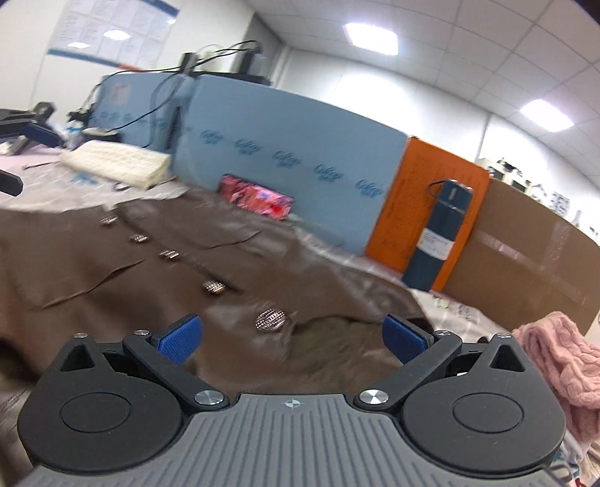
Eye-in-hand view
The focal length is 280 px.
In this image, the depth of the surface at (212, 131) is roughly 0.55 m.
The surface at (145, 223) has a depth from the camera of 0.34 m.
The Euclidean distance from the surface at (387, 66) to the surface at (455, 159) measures 3.83 m.
